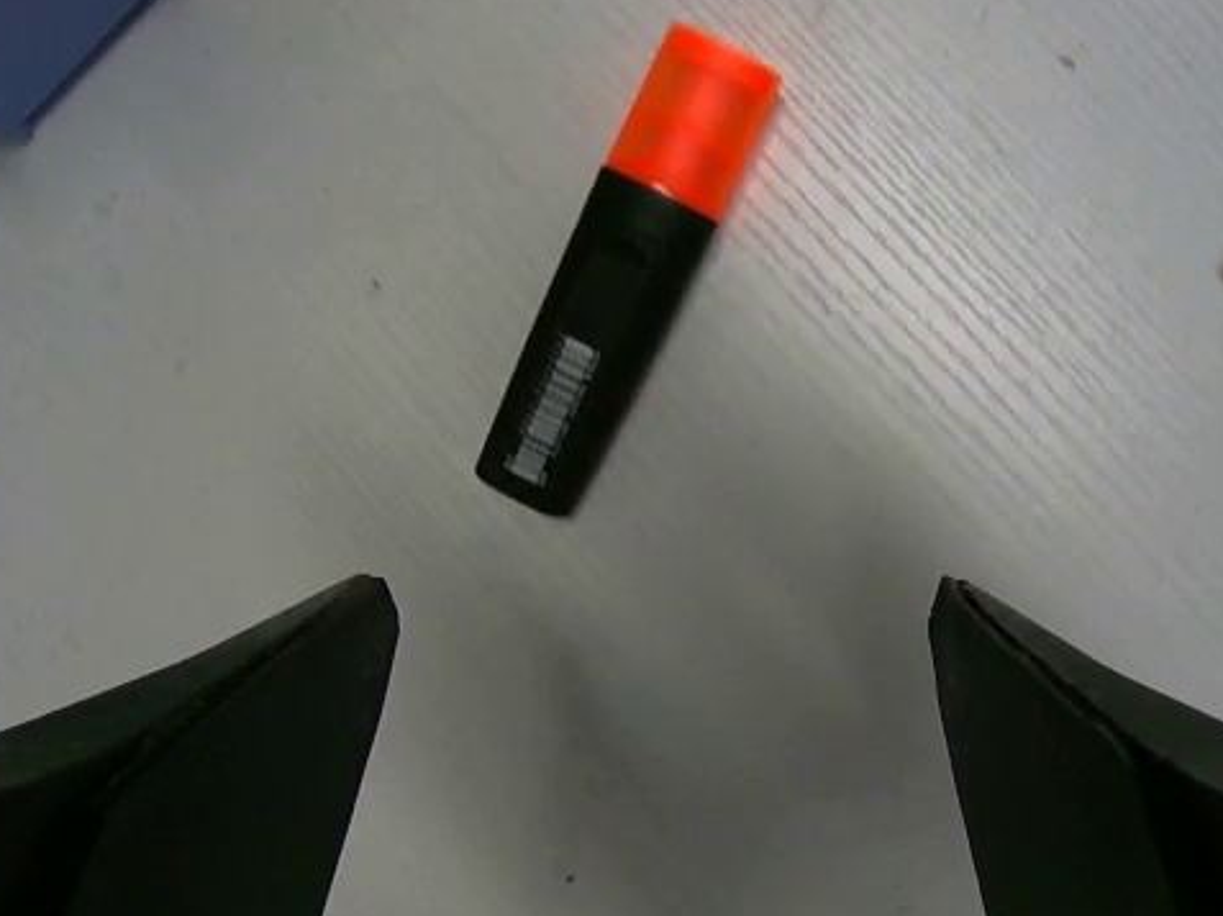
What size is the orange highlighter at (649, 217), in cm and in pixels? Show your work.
Actual size ≈ 10.3 cm
Edge pixels: (515, 496), (731, 47)
Size in pixels = √((731 - 515)² + (496 - 47)²) = 498 px
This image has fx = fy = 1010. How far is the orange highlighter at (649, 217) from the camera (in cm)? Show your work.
Depth = focal length · actual size / size in pixels = 1010 · 10.3 / 498 = 20.9 cm
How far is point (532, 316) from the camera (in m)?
0.227
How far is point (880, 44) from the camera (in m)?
0.211
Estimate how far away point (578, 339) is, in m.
0.213
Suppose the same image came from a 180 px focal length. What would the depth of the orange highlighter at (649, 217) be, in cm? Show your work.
Depth = focal length · actual size / size in pixels = 180 · 10.3 / 498 = 3.7 cm
